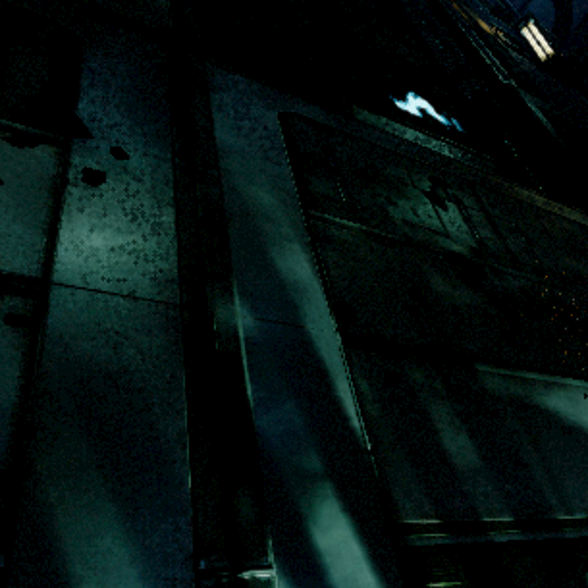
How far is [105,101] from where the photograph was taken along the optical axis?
101 inches

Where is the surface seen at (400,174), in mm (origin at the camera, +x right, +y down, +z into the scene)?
(610, -671, 3358)

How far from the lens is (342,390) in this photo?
2.01 metres

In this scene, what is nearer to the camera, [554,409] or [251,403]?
[251,403]

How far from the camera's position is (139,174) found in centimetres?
233

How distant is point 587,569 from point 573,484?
332 mm

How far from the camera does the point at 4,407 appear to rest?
4.99 feet

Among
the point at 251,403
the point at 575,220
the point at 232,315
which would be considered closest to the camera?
the point at 251,403

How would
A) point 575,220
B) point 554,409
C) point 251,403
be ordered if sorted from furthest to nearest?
point 575,220 → point 554,409 → point 251,403

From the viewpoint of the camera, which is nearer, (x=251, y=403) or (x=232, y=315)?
(x=251, y=403)

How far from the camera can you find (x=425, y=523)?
69.6 inches

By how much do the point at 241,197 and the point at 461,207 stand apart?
4.91 feet

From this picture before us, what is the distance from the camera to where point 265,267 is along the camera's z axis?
2.28 m

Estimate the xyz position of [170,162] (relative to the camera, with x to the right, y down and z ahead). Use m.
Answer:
(-0.44, -0.51, 2.47)

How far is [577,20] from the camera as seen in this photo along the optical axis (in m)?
10.00

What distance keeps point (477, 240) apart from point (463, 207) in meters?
0.30

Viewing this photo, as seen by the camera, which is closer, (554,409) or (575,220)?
(554,409)

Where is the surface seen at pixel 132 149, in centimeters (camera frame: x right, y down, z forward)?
(-57, -54, 242)

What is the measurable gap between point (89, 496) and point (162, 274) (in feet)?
2.49

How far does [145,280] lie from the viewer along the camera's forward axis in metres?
1.98

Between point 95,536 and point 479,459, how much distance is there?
1.21 m

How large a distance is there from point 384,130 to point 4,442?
2846mm

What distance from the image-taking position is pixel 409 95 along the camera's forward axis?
6.55m
